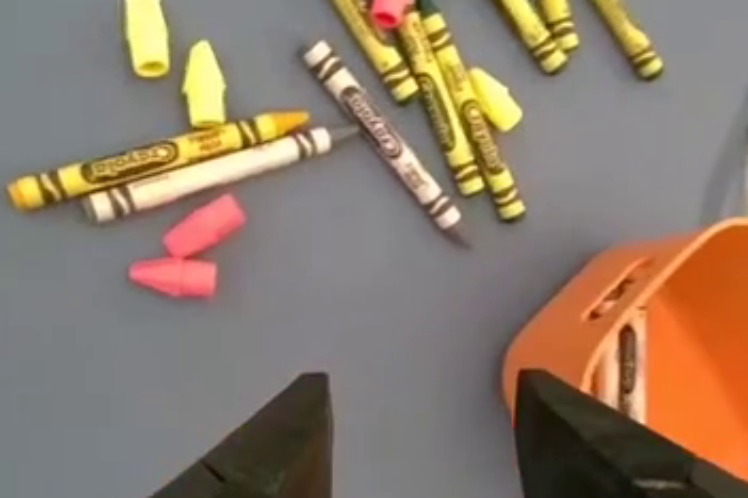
(1) If you stood in front of the camera facing into its lens, which hand would be on the side of the white crayon at (114,203): right or left?
Solution: right
(2) If the image were wrongly displayed as its mirror image, which way would one look from the yellow paper-wrapped crayon at (497,173) to find the white crayon at (114,203), right or left?
Solution: right
